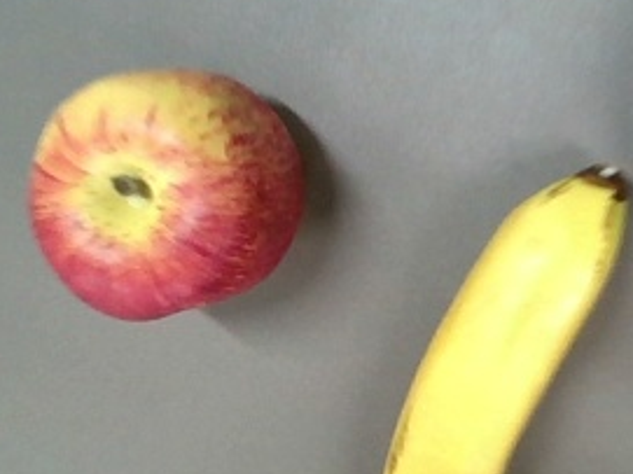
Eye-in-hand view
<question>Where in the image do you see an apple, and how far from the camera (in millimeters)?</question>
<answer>(x=167, y=192), 252mm</answer>
